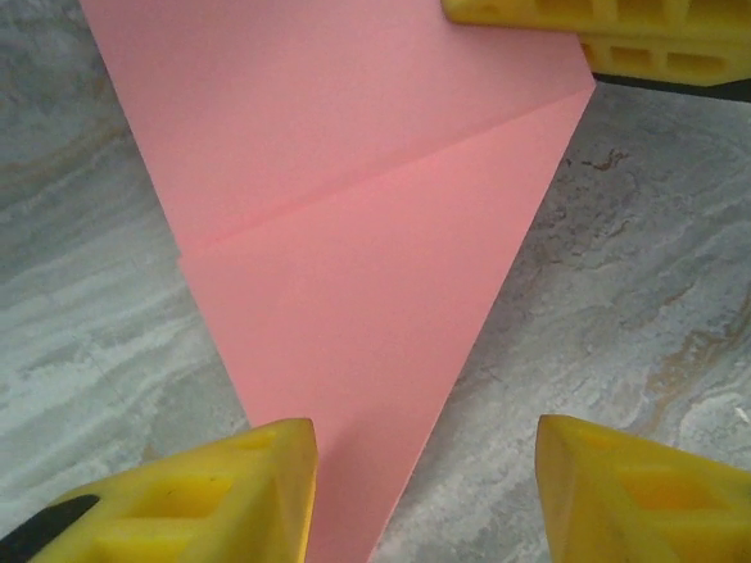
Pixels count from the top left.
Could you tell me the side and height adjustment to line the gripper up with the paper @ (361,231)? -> 0.014 m left; 0.029 m up
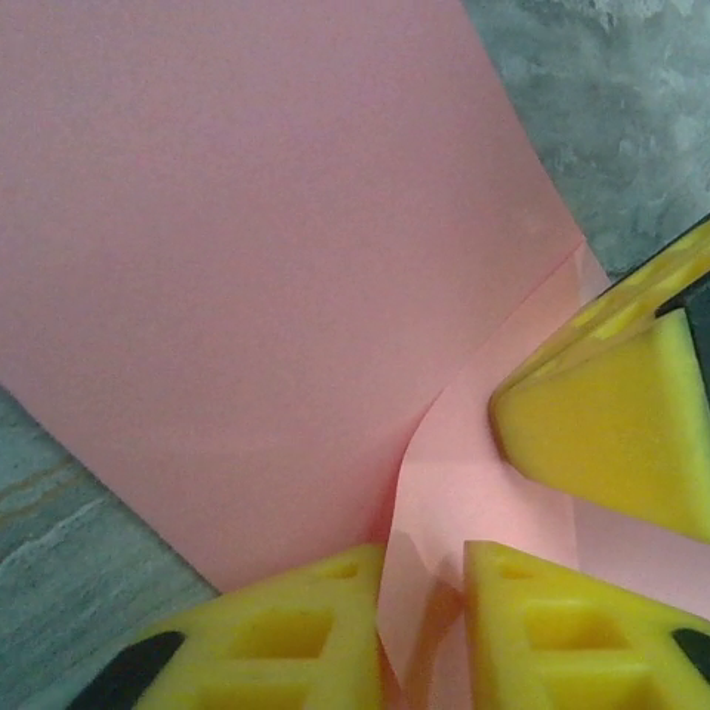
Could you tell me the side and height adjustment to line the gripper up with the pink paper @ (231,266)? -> 0.028 m left; 0.047 m up
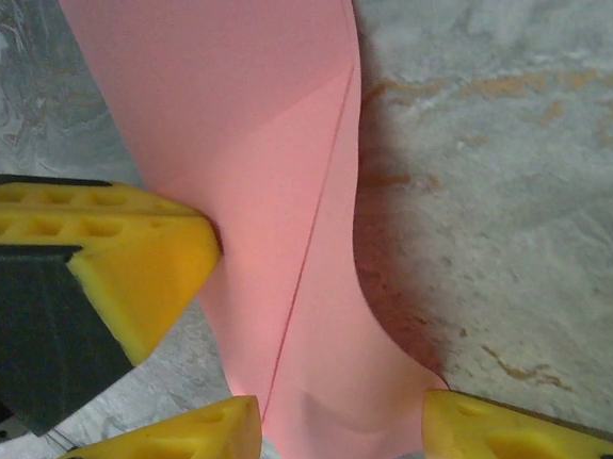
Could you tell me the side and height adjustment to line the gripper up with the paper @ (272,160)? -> 0.016 m left; 0.050 m up
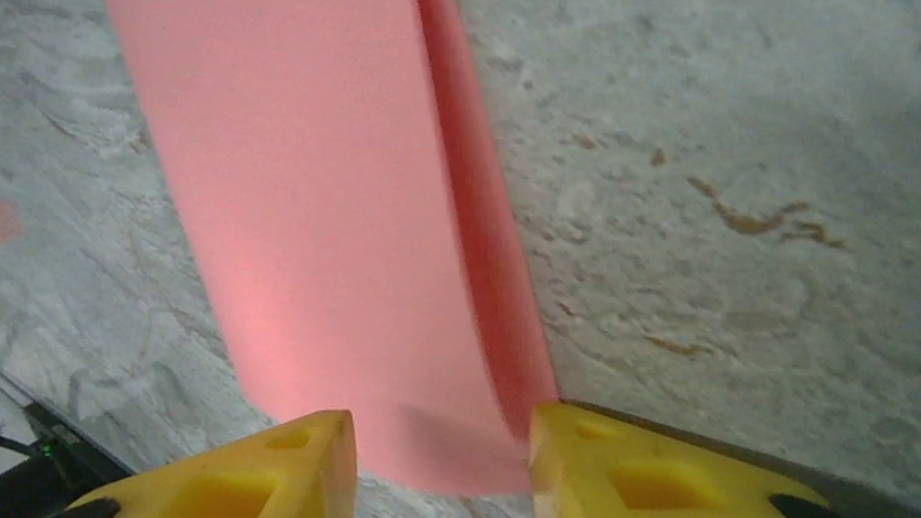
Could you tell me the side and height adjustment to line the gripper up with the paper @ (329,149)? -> 0.021 m left; 0.035 m up
